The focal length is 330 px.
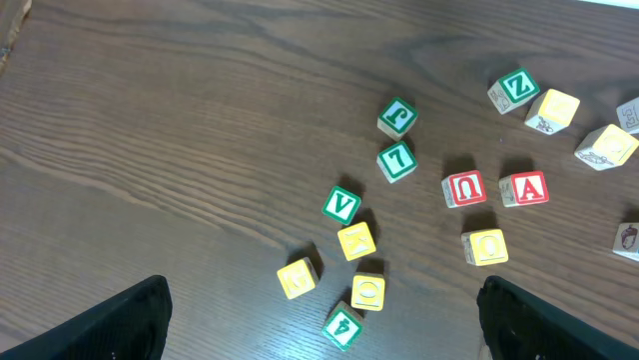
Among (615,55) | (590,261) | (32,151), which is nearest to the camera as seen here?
(590,261)

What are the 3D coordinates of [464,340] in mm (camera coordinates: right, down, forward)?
(141, 158, 318)

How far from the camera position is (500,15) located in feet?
1.189

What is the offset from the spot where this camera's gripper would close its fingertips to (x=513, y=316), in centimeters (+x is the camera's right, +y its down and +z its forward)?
(4.8, 0.0, -1.6)

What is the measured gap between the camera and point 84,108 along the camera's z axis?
415mm

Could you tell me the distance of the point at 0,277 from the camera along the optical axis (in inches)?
15.51

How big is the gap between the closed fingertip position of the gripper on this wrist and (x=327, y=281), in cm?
25.9

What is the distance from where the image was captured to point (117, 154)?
0.399 metres

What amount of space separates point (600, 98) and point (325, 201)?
0.307 metres

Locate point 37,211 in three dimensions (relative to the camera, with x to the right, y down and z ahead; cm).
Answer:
(-35.6, 3.9, 40.1)

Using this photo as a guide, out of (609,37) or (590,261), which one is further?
(609,37)

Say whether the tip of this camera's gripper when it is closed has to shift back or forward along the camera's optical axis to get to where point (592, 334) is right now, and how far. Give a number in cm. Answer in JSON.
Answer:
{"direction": "back", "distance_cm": 3.4}

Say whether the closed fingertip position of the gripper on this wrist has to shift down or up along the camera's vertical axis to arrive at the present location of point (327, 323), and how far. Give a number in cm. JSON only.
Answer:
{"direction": "down", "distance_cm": 10.2}

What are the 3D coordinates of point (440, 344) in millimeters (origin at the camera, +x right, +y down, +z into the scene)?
(118, 163, 320)

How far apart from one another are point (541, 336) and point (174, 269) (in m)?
0.374

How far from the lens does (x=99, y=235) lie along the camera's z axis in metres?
0.386

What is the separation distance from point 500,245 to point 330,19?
1.019ft

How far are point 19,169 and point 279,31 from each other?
378 mm

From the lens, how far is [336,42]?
0.383 meters

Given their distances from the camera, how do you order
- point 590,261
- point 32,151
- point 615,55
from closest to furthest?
point 590,261
point 615,55
point 32,151

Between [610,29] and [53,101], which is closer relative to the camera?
[610,29]

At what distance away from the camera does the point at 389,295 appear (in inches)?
13.12

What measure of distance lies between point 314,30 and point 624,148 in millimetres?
339

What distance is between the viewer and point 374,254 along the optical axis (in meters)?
0.341

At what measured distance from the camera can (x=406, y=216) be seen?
0.343m

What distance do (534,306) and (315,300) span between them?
29.2 cm
